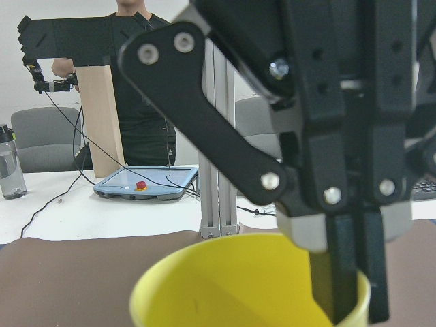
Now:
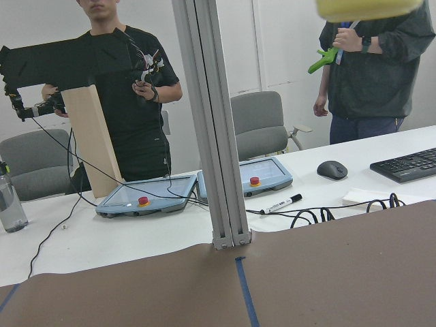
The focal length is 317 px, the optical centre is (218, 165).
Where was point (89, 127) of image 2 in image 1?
[99, 106]
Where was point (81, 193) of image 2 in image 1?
[82, 171]
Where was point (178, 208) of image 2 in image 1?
[174, 197]
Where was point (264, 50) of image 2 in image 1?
hidden
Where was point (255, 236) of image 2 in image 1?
[242, 229]
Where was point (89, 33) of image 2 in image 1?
[115, 14]
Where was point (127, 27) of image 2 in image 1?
[152, 15]
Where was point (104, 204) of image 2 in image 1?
[103, 184]
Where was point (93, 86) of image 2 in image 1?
[108, 66]
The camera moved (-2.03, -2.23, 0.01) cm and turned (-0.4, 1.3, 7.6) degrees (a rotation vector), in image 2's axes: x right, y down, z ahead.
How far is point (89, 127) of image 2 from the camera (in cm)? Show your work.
Match in image 1: (99, 106)
Lens distortion: small
With the camera's turn undone = (99, 106) rotated by (0.4, -1.3, -7.6) degrees = (84, 120)
Parallax in y = 120 - 127 = -7 px, too small to triangulate
Depth by eye ≈ 111.6 cm
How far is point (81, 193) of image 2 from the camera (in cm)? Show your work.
Match in image 1: (82, 171)
Lens distortion: small
With the camera's turn undone = (82, 171) rotated by (0.4, -1.3, -7.6) degrees = (75, 187)
Parallax in x = 75 - 81 = -6 px, too small to triangulate
Depth by eye ≈ 124.4 cm
